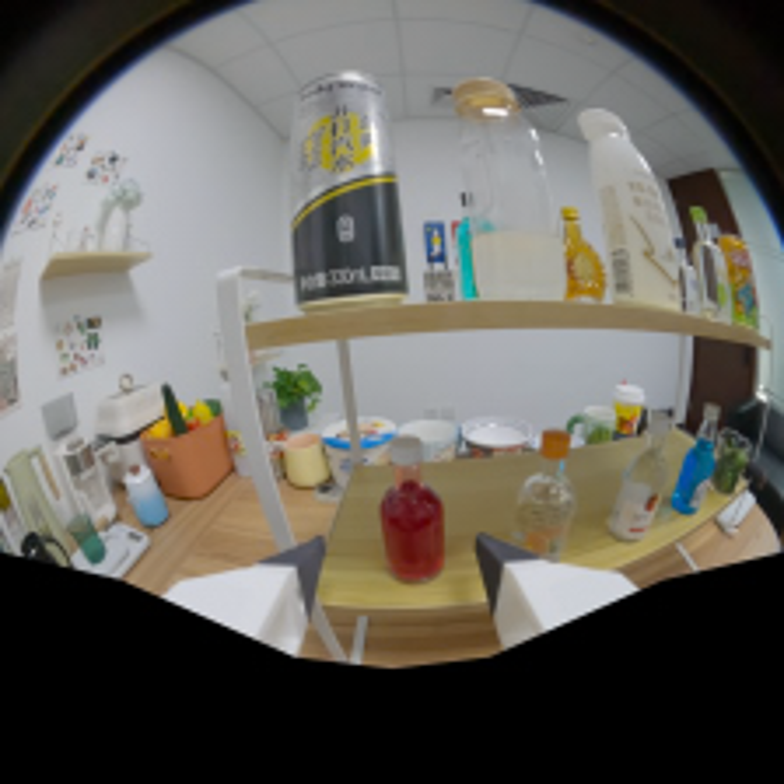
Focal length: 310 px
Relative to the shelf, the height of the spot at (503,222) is eight inches.
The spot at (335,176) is nine inches above the shelf.
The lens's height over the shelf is six inches.
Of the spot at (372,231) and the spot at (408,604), the spot at (408,604) is lower.
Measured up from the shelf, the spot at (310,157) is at ten inches.
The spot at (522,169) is nine inches above the shelf.
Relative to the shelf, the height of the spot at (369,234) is eight inches.
